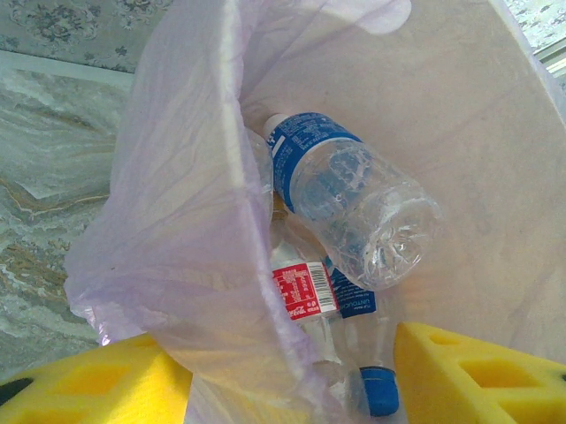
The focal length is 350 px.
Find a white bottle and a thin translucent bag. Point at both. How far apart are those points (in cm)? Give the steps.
White bottle: at (374, 220), depth ~ 16.4 cm
Thin translucent bag: at (443, 93), depth ~ 24.7 cm
Difference across the image ~ 11.4 cm
Depth difference = 24.7 - 16.4 = 8.3 cm
Total distance = sqrt(difference across the image**2 + depth difference**2) = sqrt(11.4**2 + 8.3**2) = 14.1 cm
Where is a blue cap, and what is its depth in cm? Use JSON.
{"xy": [382, 392], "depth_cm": 22.7}
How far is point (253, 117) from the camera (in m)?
0.273
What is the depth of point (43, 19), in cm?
30.7
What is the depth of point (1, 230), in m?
0.276
